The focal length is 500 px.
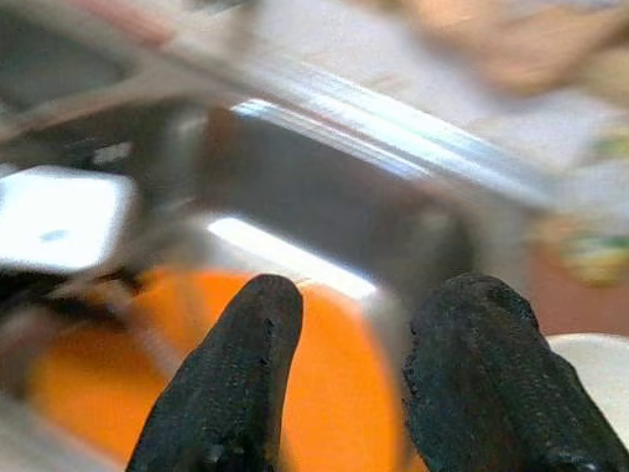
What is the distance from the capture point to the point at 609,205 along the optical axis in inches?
15.34

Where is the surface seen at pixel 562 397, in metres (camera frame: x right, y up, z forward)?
(0.031, -0.020, 0.062)

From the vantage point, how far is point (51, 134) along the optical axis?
398mm

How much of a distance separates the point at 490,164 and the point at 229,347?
1.631ft

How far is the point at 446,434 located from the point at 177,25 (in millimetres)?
630

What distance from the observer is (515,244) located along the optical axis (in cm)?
42.8

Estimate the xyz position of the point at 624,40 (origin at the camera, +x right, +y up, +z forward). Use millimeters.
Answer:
(294, 185, 468)

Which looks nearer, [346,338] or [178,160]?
[346,338]

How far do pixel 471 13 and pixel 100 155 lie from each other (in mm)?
372

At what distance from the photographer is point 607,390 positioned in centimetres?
21.2

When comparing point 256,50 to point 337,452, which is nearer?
point 337,452

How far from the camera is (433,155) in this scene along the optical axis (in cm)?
52.0

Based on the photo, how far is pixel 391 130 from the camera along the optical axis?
1.757 ft

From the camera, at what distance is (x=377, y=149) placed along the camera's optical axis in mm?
510

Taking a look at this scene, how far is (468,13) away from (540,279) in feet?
0.86

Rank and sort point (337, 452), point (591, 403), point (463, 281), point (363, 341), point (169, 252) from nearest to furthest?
point (591, 403)
point (463, 281)
point (337, 452)
point (363, 341)
point (169, 252)

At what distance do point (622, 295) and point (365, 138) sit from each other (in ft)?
0.92

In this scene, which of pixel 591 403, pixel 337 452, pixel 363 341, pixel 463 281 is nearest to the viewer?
pixel 591 403

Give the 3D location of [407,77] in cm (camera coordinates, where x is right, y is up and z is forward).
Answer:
(10.2, 17.3, 54.4)

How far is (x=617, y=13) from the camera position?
1.431ft

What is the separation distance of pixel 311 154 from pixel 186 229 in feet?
0.52

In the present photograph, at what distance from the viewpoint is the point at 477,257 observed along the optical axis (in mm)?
402
